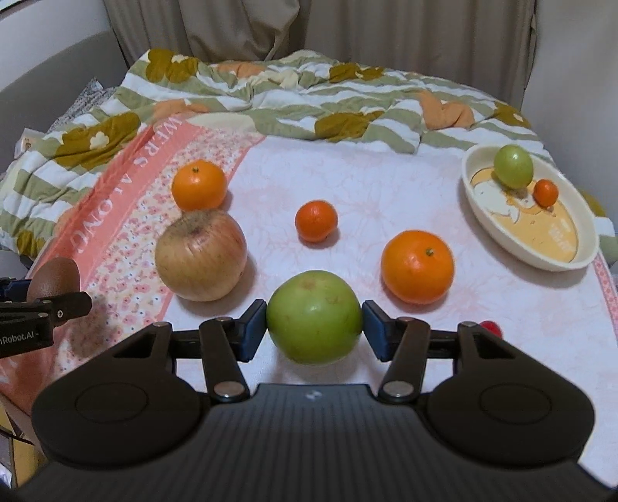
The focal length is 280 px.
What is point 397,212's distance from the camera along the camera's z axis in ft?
0.92

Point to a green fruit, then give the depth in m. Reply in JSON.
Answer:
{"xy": [513, 165], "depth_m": 0.273}

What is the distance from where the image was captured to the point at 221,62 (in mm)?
1174

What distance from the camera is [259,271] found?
241mm

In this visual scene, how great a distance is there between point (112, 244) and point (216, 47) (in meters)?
1.29

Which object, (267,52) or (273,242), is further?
(267,52)

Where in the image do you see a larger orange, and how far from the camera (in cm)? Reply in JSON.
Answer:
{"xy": [417, 266], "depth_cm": 19.4}

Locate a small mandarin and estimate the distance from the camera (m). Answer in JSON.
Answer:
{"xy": [316, 221], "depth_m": 0.240}

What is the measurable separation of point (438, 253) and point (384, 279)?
46 millimetres

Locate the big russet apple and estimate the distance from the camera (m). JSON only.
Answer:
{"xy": [201, 254], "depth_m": 0.183}

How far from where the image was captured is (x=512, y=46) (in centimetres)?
89.6

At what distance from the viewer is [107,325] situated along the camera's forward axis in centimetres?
20.4

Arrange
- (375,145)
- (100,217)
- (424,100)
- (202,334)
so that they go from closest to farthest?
(202,334) → (100,217) → (375,145) → (424,100)

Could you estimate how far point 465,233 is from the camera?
263 millimetres

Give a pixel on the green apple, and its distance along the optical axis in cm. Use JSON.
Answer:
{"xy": [314, 316], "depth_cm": 12.0}

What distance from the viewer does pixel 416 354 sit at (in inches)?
2.88

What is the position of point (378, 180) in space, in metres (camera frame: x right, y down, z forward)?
(0.074, -0.064, 0.314)

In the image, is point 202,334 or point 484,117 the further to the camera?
point 484,117

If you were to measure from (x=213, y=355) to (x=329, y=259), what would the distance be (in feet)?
0.59

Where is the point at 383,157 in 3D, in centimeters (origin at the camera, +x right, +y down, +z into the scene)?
(9.0, -10.1, 34.8)

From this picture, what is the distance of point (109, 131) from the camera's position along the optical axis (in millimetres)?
750

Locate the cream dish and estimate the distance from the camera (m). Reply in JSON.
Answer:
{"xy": [541, 258], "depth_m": 0.197}

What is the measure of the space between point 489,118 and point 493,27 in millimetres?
630
